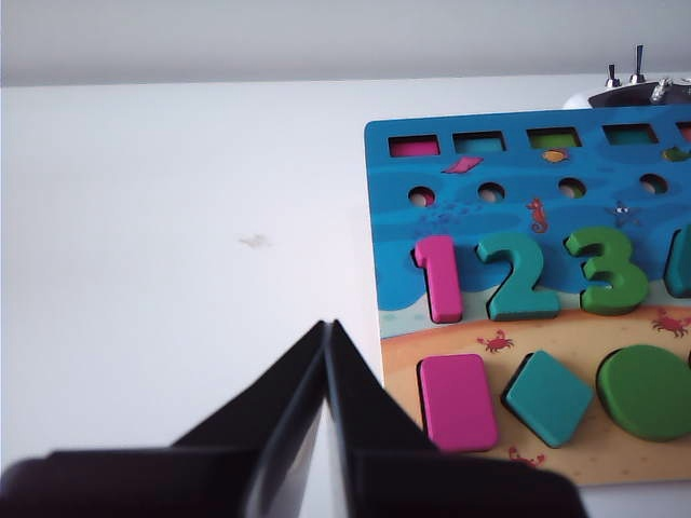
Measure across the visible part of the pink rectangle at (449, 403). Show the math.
Physical size ≈ 2.4 cm
Opposite edges: (421, 408), (491, 398)
Size in the image = √((491 - 421)² + (408 - 398)²) = 71 px
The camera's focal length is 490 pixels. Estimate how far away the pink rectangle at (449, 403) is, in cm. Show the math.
Distance = focal length × physical size / size in the image = 490 × 2.4 / 71 = 16.6 cm
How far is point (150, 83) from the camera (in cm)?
48.0
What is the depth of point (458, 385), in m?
0.170
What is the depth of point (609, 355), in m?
0.180
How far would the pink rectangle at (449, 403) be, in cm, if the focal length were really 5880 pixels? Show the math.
Distance = focal length × physical size / size in the image = 5880 × 2.4 / 71 = 198.8 cm
